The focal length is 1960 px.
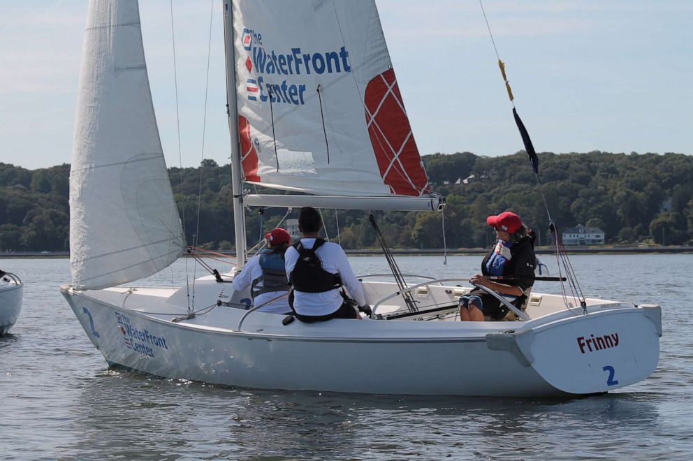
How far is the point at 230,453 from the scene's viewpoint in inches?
547

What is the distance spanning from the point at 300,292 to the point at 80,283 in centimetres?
474

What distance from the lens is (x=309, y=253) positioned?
1630 cm

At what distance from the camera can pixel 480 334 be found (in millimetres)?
15367

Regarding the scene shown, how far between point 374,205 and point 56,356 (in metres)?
8.99

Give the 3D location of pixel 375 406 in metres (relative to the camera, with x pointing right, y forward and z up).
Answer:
(0.24, 16.33, -1.46)

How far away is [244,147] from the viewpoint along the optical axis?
68.2 ft

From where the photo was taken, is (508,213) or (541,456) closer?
(541,456)

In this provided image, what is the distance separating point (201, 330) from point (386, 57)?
3.77 metres

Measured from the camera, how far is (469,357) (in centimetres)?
1553

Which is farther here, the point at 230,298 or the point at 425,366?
the point at 230,298

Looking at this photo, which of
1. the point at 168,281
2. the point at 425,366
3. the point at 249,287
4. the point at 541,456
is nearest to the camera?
the point at 541,456

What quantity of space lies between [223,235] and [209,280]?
3919 centimetres

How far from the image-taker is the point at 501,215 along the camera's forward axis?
16328mm

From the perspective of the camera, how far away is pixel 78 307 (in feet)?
73.2

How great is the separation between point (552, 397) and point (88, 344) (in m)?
14.3

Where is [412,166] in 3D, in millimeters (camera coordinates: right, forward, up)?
(652, 19406, 631)

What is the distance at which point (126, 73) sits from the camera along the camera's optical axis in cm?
2094

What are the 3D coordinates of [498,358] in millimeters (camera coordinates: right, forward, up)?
(1190, 15391, -1004)

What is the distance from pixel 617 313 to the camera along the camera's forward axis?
1600 cm

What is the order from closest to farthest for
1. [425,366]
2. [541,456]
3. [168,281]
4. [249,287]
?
[541,456] < [425,366] < [249,287] < [168,281]

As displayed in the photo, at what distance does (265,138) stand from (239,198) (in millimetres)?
743

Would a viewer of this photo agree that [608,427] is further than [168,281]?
No
